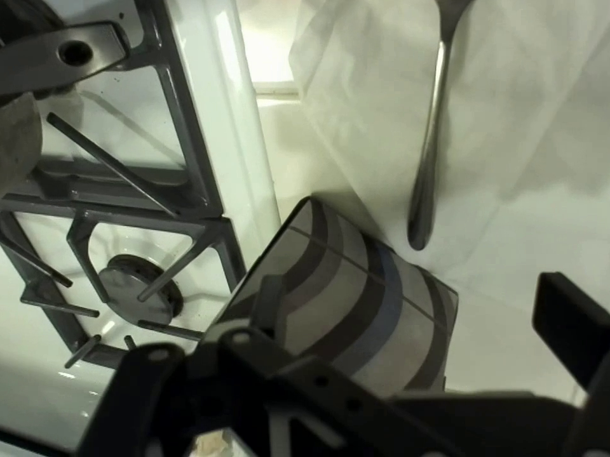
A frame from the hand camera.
Depth comparison between the surface at x=412, y=120 and the stove located at x=225, y=95: which is farther? Return JSON. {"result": "stove located at x=225, y=95"}
Depth difference? the surface at x=549, y=200 vs. the surface at x=101, y=27. (Unit: cm) Return JSON. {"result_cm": 3.5}
The striped tissue box located at x=355, y=304 closer than 20 centimetres to the lens? Return JSON. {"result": false}
